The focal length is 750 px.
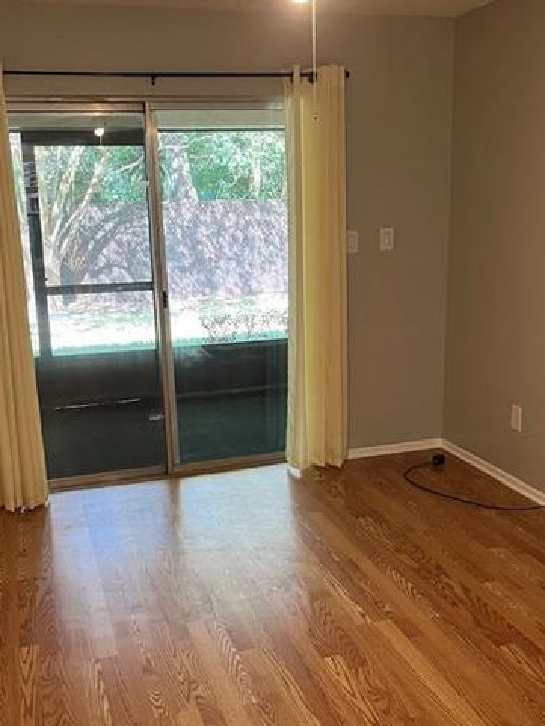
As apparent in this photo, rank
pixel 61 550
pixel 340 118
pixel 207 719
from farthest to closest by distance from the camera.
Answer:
pixel 340 118 → pixel 61 550 → pixel 207 719

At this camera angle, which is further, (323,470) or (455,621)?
(323,470)

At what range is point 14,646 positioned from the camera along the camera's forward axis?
2611 mm

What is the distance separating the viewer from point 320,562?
3.20 metres

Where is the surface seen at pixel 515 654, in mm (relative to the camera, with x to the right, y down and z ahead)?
(822, 987, 2535)

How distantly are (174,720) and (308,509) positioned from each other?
1638 millimetres

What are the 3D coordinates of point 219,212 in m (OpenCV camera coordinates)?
(-0.29, -0.82, 4.13)

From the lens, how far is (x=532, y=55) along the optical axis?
3.58m

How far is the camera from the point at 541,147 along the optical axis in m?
3.58

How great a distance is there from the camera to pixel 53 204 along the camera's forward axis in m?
3.86

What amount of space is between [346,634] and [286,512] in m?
1.10

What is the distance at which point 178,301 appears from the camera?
4135mm

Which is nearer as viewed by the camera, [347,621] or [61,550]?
[347,621]

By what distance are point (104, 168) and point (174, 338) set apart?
0.97 metres

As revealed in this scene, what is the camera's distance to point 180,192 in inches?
159

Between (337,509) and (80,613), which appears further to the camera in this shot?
(337,509)

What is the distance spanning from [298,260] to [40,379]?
5.00 feet

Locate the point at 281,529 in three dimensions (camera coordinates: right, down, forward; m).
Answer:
(0.04, 0.78, 3.53)

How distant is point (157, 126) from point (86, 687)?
273cm

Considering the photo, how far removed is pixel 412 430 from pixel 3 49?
3.02 m

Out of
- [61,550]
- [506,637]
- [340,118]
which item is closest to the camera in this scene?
[506,637]

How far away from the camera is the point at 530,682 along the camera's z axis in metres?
2.38

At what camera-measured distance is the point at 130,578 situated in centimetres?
308
